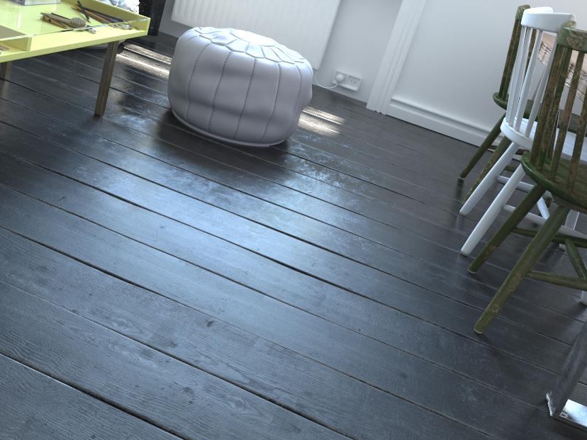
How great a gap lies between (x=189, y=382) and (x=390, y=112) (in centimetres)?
267

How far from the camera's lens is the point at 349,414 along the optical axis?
4.26 ft

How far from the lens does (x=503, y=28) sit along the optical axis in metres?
3.33

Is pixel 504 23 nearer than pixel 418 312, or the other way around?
pixel 418 312

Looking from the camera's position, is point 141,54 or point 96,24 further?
point 96,24

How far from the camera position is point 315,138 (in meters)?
2.84

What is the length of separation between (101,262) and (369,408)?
690mm

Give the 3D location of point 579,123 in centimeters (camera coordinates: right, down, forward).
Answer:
(68, -23, 149)

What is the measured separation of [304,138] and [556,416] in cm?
162

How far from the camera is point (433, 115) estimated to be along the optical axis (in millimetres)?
3583

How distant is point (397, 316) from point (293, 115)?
1.08 meters

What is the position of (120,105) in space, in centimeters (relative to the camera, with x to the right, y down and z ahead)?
(-70, -46, 248)

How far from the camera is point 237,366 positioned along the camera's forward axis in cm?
132

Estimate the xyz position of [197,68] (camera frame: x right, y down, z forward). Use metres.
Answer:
(-0.37, -0.58, 2.35)

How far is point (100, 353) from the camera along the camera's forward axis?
1.23m

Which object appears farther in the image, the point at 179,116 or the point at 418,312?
the point at 179,116

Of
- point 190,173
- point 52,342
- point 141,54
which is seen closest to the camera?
point 52,342

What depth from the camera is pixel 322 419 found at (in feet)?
4.14

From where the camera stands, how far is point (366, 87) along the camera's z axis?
12.3 ft

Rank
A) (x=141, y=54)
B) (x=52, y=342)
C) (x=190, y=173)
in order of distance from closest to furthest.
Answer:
(x=52, y=342), (x=190, y=173), (x=141, y=54)

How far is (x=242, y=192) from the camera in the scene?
2091 mm

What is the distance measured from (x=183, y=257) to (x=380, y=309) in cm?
53

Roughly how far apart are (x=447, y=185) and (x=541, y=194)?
93 centimetres
